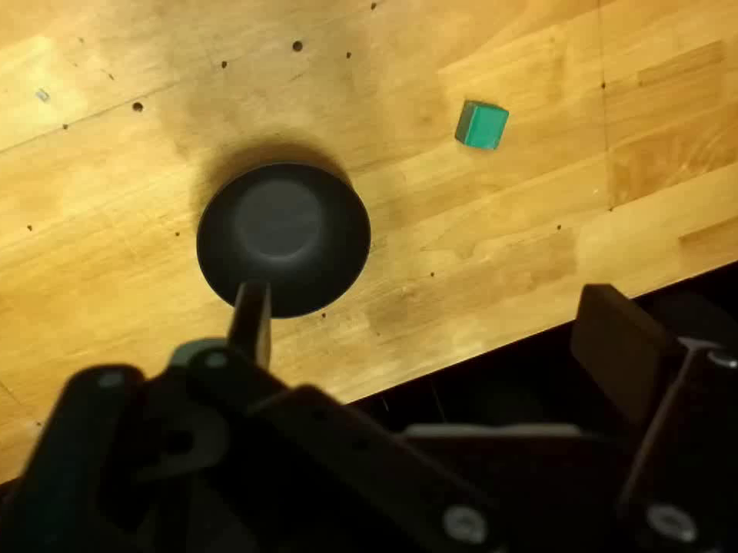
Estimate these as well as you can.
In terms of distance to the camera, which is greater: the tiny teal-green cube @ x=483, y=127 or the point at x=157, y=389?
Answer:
tiny teal-green cube @ x=483, y=127
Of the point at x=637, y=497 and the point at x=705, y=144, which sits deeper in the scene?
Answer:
point at x=705, y=144
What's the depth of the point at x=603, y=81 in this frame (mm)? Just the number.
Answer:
604
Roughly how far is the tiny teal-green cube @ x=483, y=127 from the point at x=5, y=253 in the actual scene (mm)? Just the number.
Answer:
499
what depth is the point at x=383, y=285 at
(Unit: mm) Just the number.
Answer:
658
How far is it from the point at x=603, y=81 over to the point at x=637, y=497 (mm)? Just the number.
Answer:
613
